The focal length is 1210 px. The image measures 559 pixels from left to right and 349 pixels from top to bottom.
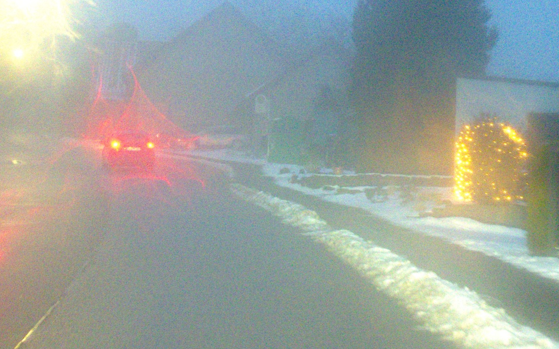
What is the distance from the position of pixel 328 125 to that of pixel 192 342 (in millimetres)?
43958

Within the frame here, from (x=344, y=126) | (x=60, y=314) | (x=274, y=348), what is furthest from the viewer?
(x=344, y=126)

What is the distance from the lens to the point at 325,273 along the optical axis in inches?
556

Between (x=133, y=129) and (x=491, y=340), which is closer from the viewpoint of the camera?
(x=491, y=340)

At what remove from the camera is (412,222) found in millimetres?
21426

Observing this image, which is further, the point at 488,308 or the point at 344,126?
the point at 344,126

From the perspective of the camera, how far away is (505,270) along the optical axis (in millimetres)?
14165

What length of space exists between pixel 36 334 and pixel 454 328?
332 centimetres

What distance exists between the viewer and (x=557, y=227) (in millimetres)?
15465

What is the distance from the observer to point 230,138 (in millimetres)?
70721

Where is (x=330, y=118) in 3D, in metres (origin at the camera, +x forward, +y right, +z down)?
(52.94, 2.24, -2.45)

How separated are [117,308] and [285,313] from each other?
4.99 feet

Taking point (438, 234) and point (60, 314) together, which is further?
point (438, 234)

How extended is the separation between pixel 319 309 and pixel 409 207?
13131 mm

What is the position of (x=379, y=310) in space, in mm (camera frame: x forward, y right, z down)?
(11065, 913, 1240)

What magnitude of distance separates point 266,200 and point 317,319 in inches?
693

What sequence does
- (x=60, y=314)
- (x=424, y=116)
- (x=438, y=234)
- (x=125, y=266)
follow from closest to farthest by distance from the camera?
1. (x=60, y=314)
2. (x=125, y=266)
3. (x=438, y=234)
4. (x=424, y=116)

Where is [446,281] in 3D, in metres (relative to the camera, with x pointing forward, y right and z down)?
(11.75, 1.63, 1.04)

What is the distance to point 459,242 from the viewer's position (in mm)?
18207

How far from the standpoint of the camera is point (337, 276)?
13.7 meters

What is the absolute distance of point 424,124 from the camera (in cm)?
3913

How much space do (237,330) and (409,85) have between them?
1171 inches

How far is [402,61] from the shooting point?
38952mm
